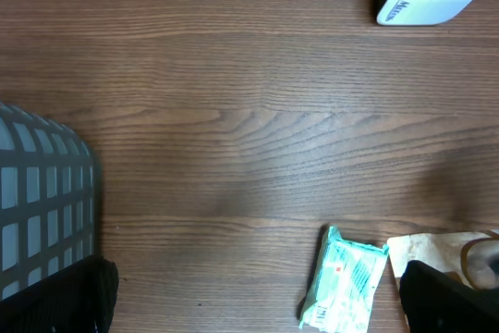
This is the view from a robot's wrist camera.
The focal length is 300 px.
(1) fingers to the grey slatted basket at (14, 213) how far
[a] 97 millimetres
[b] 170 millimetres
Solution: b
